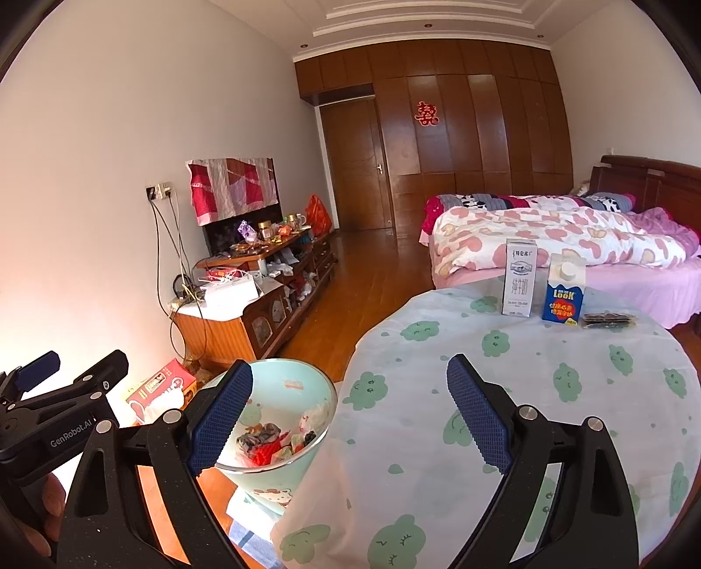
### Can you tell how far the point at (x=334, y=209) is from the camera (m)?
4.2 metres

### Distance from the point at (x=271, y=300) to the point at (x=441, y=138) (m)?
2.9 metres

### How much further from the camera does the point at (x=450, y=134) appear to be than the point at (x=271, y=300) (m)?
1.4 metres

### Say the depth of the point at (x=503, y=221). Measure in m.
1.2 metres

